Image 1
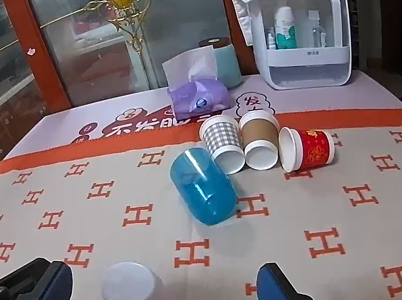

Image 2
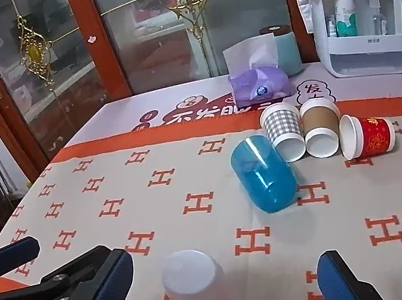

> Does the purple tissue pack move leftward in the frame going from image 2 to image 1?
yes
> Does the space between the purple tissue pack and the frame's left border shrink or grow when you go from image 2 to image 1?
shrink
